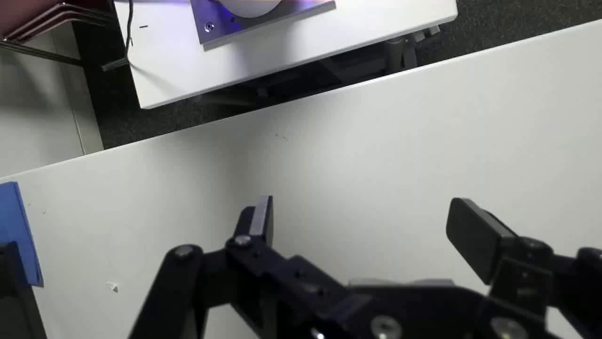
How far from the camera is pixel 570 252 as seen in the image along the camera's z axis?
354 millimetres

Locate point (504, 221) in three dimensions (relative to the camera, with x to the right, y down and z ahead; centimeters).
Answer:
(23.9, 6.1, 36.8)

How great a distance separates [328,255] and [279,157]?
0.487 feet

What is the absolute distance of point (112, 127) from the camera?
161.3cm

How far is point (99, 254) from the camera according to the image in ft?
1.801

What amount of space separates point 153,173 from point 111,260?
181 millimetres

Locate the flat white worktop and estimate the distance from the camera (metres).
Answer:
[400,141], 0.389 metres

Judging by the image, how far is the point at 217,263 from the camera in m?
0.112

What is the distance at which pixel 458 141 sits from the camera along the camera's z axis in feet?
1.216

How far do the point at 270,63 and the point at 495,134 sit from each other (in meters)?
0.373

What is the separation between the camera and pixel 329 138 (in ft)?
1.352

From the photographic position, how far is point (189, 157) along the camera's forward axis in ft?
1.558

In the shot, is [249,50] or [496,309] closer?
[496,309]

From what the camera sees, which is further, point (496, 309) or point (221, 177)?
point (221, 177)

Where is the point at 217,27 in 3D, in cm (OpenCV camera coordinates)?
(-14.3, -25.6, 58.3)

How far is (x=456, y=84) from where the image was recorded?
14.30 inches

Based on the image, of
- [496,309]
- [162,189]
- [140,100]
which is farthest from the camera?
[140,100]

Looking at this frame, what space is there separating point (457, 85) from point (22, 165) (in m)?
1.602
